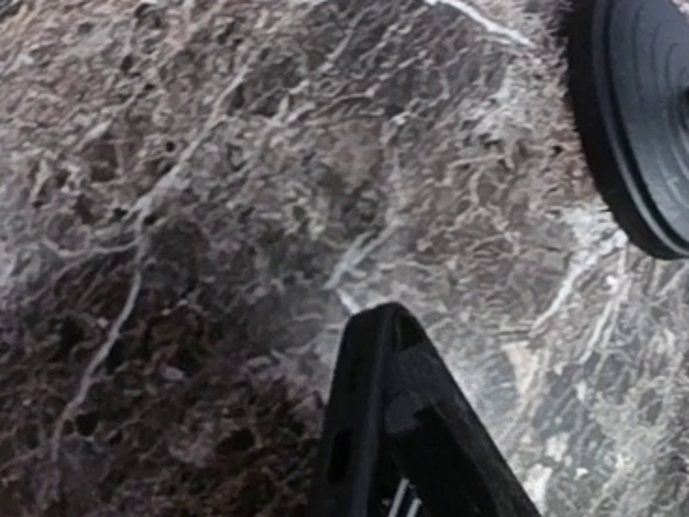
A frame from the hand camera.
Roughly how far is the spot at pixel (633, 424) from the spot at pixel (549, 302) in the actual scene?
63mm
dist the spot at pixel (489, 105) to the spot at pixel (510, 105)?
9mm
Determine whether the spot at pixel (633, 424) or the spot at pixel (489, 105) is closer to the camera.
the spot at pixel (489, 105)
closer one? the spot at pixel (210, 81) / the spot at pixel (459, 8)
the spot at pixel (210, 81)
